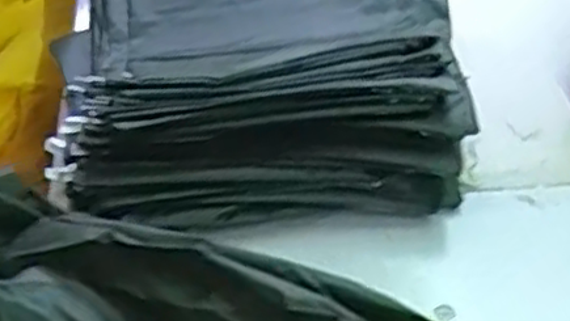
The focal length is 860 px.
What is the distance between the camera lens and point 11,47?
3.949ft

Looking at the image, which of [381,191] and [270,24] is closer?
[381,191]

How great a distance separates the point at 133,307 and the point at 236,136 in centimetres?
17.4

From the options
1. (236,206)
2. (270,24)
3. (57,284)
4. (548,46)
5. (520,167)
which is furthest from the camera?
(548,46)

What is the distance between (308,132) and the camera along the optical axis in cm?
66.4

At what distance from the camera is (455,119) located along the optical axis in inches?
25.95

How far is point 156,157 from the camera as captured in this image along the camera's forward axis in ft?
2.131

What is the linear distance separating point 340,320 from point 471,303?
181mm

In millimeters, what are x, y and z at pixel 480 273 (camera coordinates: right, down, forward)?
(143, 83, 649)

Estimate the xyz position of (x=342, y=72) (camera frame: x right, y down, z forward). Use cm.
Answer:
(4.5, -6.9, 68.4)

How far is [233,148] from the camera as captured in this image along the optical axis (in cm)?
65.8

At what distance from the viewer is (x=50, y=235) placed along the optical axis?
22.08 inches

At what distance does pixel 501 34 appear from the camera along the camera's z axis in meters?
1.038

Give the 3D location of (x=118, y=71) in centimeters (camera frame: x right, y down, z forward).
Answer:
(-14.5, -7.8, 73.9)

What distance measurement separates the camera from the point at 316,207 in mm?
662

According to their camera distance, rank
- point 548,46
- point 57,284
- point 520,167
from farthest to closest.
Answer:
point 548,46 → point 520,167 → point 57,284

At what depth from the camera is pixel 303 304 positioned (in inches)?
19.39

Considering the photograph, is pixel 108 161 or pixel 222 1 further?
pixel 222 1

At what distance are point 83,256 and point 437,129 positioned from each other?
27.5 cm

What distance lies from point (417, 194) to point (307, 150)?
9.1cm

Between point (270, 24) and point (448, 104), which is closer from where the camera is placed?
point (448, 104)

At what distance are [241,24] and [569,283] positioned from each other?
0.382 m

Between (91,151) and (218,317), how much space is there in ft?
0.686
